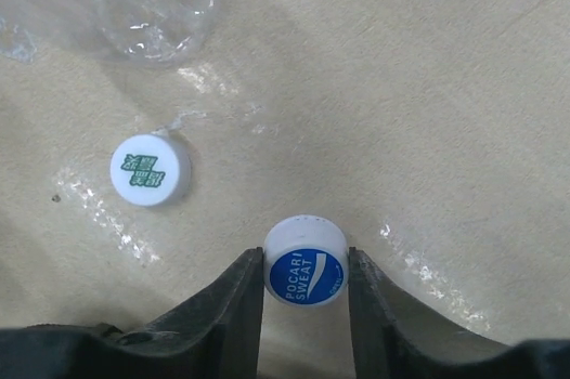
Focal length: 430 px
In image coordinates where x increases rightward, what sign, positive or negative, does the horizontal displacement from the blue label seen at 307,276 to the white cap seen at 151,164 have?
negative
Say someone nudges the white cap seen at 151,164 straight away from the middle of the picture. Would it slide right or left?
left
